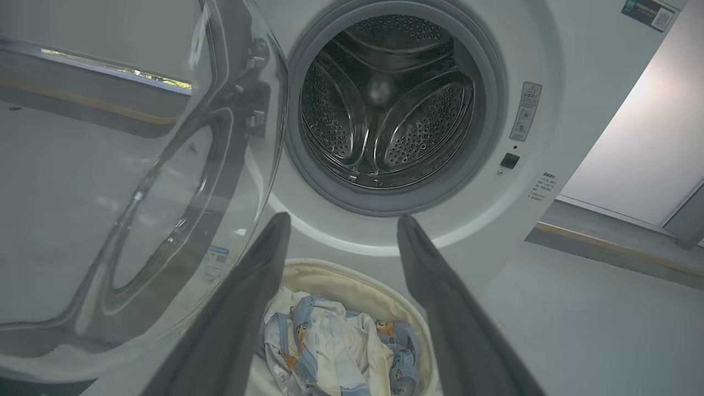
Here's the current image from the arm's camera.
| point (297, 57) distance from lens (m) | 0.38 |
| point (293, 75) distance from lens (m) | 0.39 |
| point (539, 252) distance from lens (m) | 1.19 |
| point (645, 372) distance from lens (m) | 0.76 |
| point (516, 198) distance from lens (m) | 0.44 |
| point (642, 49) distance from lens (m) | 0.33 |
